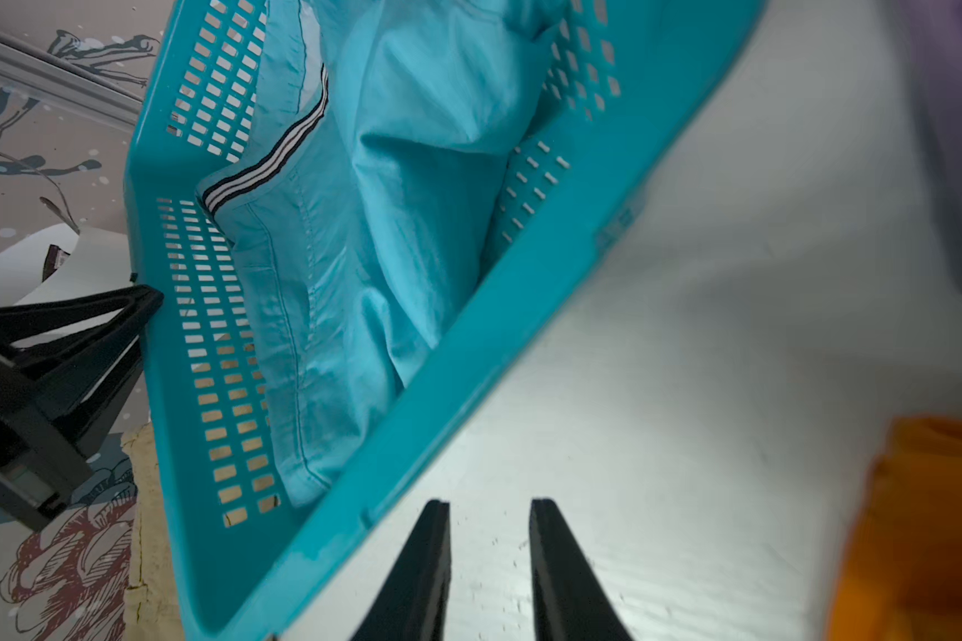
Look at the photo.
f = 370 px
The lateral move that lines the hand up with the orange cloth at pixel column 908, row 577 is 12cm right.
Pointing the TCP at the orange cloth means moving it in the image down.
